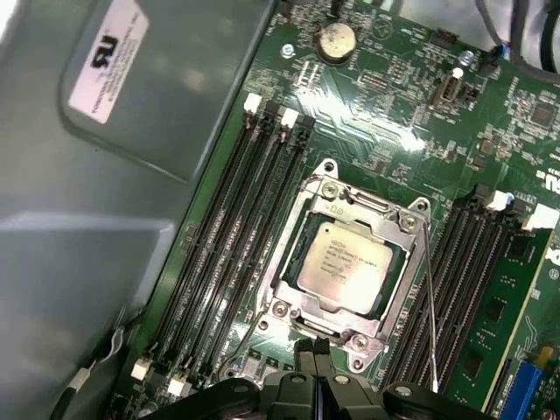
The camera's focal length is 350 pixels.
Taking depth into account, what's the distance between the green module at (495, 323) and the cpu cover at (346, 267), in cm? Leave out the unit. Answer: 7.7
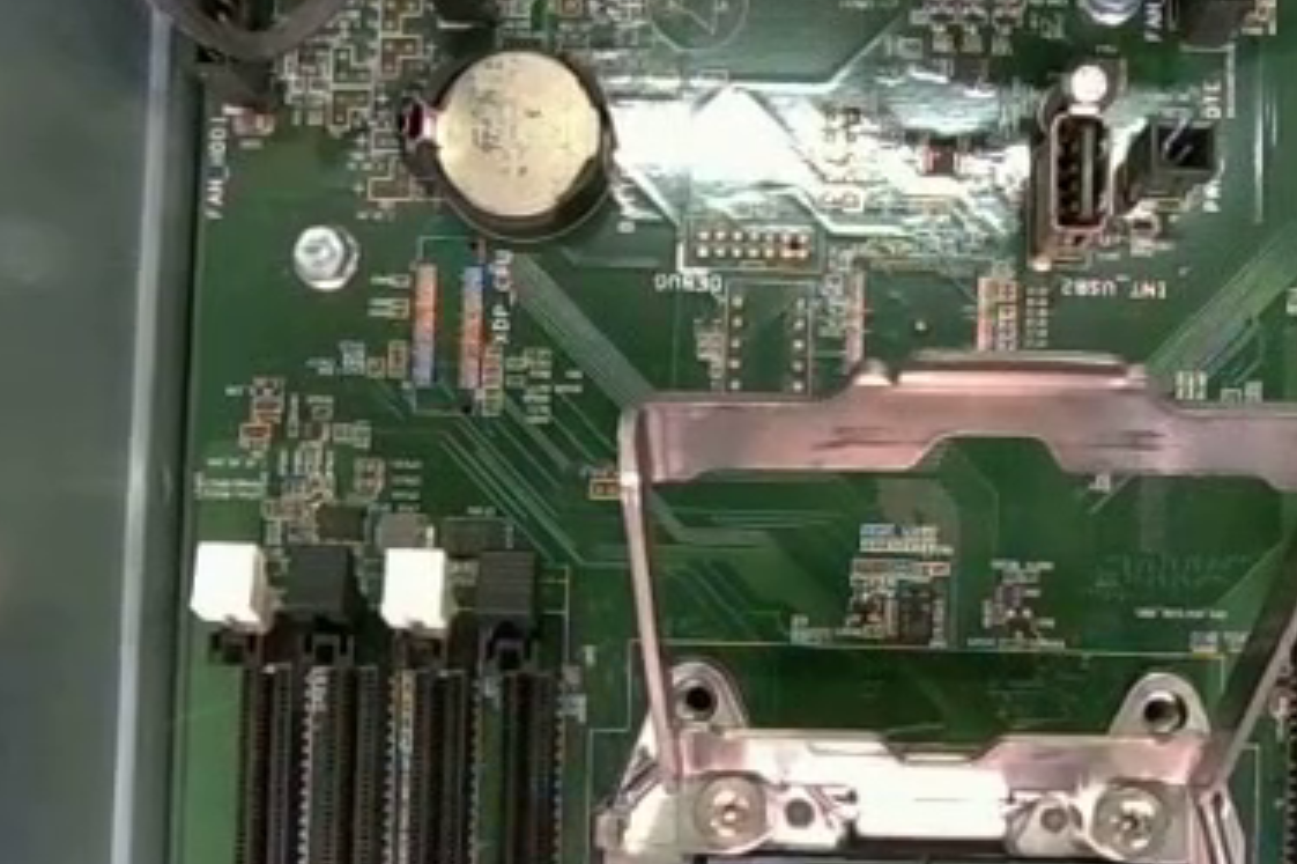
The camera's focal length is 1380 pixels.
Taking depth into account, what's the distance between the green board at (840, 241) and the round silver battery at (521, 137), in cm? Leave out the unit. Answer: 4.0
